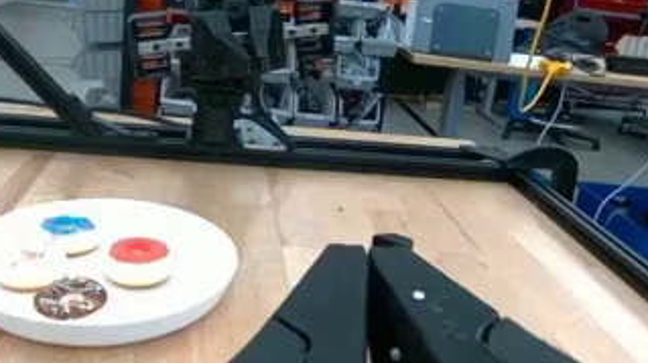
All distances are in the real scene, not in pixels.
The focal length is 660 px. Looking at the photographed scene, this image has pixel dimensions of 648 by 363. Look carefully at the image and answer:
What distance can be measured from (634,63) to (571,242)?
7.312ft

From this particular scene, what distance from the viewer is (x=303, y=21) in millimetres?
616

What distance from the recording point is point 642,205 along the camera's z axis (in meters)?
2.687

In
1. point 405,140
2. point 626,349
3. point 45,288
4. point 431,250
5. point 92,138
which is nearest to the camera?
point 45,288

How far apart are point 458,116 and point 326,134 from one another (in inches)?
74.01

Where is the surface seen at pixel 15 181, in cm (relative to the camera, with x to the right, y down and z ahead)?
(-29.5, 0.0, 61.5)

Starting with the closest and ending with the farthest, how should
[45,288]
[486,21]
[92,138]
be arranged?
[45,288] → [92,138] → [486,21]

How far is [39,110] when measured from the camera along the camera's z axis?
2.541 feet

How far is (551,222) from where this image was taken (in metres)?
0.689

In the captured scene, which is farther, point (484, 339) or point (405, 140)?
point (405, 140)

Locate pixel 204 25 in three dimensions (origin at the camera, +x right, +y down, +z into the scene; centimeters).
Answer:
(-10.2, -13.3, 54.7)

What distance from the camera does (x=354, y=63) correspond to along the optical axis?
223.5cm

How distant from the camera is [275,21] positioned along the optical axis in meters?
0.568

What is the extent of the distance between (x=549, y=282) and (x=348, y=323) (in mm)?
520

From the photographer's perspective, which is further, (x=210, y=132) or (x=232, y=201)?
(x=210, y=132)

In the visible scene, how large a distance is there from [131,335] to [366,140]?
49.6cm

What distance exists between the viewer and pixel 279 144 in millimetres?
767

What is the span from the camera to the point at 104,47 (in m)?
2.483

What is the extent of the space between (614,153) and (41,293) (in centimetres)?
381.0

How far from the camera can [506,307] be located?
0.508 metres

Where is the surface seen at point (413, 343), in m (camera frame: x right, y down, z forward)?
(0.010, 0.018, 0.074)

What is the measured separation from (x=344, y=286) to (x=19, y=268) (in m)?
0.419
